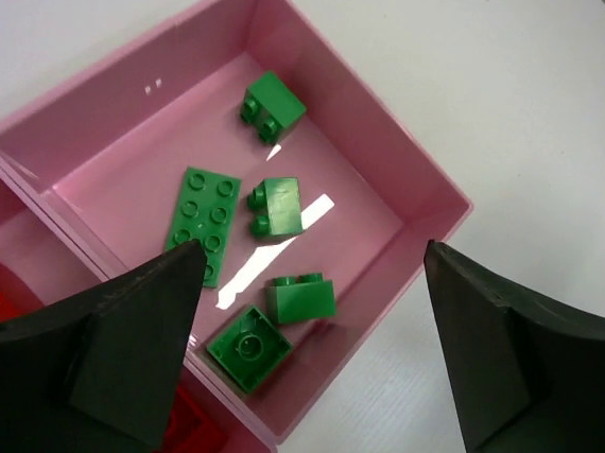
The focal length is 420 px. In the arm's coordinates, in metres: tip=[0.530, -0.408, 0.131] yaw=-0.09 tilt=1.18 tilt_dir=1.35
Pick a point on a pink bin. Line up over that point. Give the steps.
Pink bin: at (96, 156)
Where the gripper would land: (265, 279)
Offset right in the picture ≈ -0.097 m
Offset up in the picture ≈ 0.064 m
Picture right, in the arm's axes = (cos(yaw), sin(yaw)) = (cos(-0.09), sin(-0.09)) = (0.996, -0.090)
Picture up, in the arm's axes = (-sin(yaw), cos(yaw)) = (0.090, 0.996)
Move = offset right · picture right + offset up · picture up = -0.097 · (0.996, -0.090) + 0.064 · (0.090, 0.996) = (-0.091, 0.072) m
Goal = tip + move = (0.530, -0.408) + (-0.091, 0.072) = (0.439, -0.336) m
Distance to move = √((-0.091)² + 0.072²) = 0.116 m
Lined up already (within 0.02 m)? 0.116 ≥ 0.02, so no
